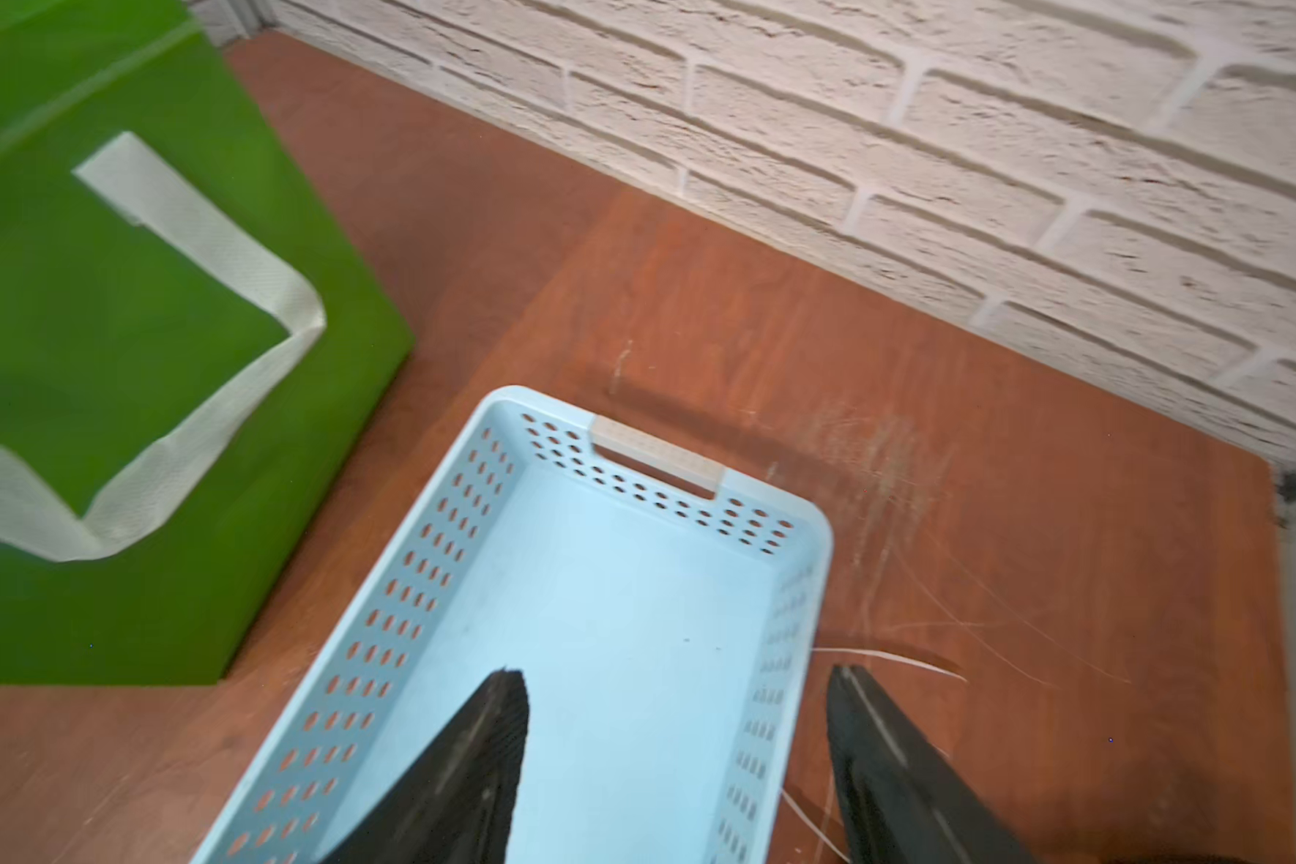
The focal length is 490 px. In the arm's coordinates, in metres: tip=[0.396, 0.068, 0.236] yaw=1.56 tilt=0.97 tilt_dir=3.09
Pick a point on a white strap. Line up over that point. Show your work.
White strap: pixel (124, 171)
Going straight down, the gripper lands at: (660, 708)
Error right in the image ≈ -0.215 m
Error up in the image ≈ 0.167 m
Image right, in the arm's axes = (cos(yaw), sin(yaw)) = (cos(1.56), sin(1.56)) = (0.011, 1.000)
Image up, in the arm's axes = (-sin(yaw), cos(yaw)) = (-1.000, 0.011)
Move = error right × image right + error up × image up = -0.215 × (0.011, 1.000) + 0.167 × (-1.000, 0.011) = (-0.169, -0.213) m
New position = tip + move = (0.396, 0.068) + (-0.169, -0.213) = (0.227, -0.145) m
Distance to move = √((-0.169)² + (-0.213)²) = 0.272 m
Lined up already (within 0.02 m)? 0.272 ≥ 0.02, so no
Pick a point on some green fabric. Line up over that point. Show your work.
Green fabric: pixel (124, 336)
Going straight down, the gripper lands at: (660, 708)
Error right in the image ≈ -0.219 m
Error up in the image ≈ 0.119 m
Image right, in the arm's axes = (cos(yaw), sin(yaw)) = (cos(1.56), sin(1.56)) = (0.011, 1.000)
Image up, in the arm's axes = (-sin(yaw), cos(yaw)) = (-1.000, 0.011)
Move = error right × image right + error up × image up = -0.219 × (0.011, 1.000) + 0.119 × (-1.000, 0.011) = (-0.121, -0.218) m
New position = tip + move = (0.396, 0.068) + (-0.121, -0.218) = (0.275, -0.150) m
Distance to move = √((-0.121)² + (-0.218)²) = 0.249 m
Lined up already (within 0.02 m)? 0.249 ≥ 0.02, so no
